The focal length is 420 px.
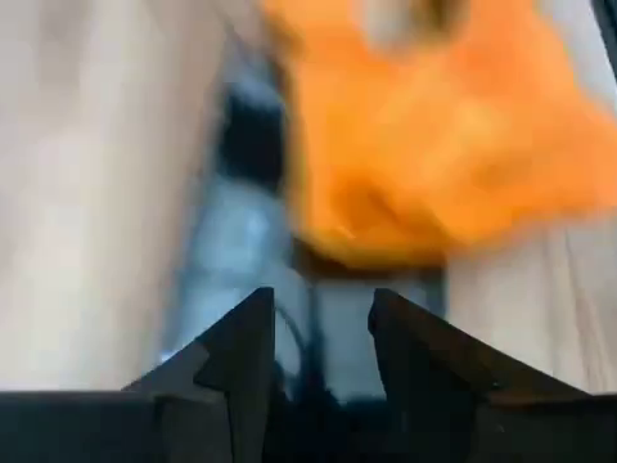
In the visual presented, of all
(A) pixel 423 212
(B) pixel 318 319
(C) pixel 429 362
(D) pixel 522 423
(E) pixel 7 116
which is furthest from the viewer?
(E) pixel 7 116

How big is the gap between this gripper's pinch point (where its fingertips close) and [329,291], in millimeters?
57

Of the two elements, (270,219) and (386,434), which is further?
(270,219)

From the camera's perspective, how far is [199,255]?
170 mm

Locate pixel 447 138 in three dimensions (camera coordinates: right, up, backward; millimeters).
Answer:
(49, 33, -150)

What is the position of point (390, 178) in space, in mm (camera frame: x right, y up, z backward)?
(28, 18, -145)

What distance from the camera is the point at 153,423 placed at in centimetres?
3.4

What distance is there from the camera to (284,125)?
19.4 cm

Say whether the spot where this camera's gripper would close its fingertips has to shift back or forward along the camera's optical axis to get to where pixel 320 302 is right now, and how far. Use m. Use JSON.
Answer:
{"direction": "forward", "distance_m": 0.055}

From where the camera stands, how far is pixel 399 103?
15.2 centimetres

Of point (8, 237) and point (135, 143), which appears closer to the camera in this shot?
point (8, 237)

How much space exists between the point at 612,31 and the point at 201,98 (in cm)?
23.9

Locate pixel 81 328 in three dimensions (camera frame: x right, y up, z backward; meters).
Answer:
(-0.088, -0.038, -0.157)

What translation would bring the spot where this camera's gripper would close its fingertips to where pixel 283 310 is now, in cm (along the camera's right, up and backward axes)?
(-1.5, -1.0, -5.2)

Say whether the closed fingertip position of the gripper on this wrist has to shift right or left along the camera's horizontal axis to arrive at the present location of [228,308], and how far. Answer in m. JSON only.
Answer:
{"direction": "left", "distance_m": 0.037}

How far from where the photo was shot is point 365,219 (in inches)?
5.70

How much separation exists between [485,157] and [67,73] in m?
0.19

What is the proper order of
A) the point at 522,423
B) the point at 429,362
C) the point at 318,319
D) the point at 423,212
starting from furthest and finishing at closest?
the point at 318,319 → the point at 423,212 → the point at 429,362 → the point at 522,423

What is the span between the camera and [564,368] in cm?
17.5

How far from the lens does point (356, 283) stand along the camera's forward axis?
0.17 metres

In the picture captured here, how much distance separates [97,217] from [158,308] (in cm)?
4.9

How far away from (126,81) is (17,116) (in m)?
0.05

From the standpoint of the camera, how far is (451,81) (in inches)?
6.08

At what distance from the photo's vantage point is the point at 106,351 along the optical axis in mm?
155

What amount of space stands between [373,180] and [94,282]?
0.383ft

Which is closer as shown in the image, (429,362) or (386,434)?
(429,362)

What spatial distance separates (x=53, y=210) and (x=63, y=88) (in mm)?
64
